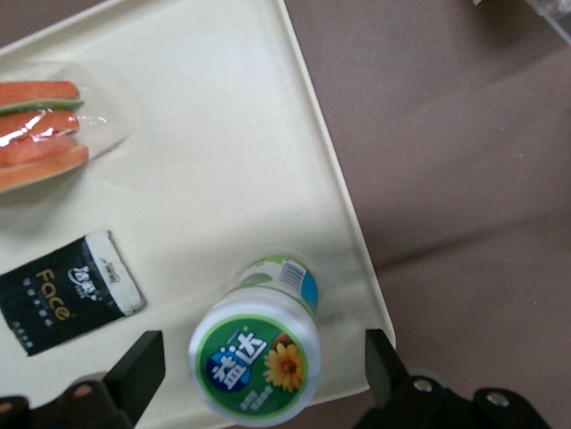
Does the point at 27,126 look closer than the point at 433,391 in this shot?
No

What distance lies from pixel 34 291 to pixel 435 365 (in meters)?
0.25

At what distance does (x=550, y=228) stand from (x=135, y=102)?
25.9 centimetres

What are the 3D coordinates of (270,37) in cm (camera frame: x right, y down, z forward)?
(-1.1, -10.3, 19.8)

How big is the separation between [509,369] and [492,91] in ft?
0.55

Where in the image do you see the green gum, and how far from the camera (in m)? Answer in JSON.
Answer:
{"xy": [260, 358], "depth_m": 0.137}

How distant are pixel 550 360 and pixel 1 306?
33.5cm

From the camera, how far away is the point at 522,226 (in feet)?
0.66

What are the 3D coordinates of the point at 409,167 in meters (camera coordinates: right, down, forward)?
(0.070, -0.028, 0.202)

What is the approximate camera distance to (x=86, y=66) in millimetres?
210

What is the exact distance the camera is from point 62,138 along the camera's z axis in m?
0.20

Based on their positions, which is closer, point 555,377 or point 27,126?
point 27,126

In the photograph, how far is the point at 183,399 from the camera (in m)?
0.23

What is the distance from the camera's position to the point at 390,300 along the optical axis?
21.3 cm

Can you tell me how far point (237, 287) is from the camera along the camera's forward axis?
159 mm

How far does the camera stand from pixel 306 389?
137 millimetres

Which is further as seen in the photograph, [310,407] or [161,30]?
[310,407]

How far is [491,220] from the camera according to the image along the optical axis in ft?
0.66

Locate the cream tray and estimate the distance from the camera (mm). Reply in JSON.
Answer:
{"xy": [224, 134], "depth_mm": 208}
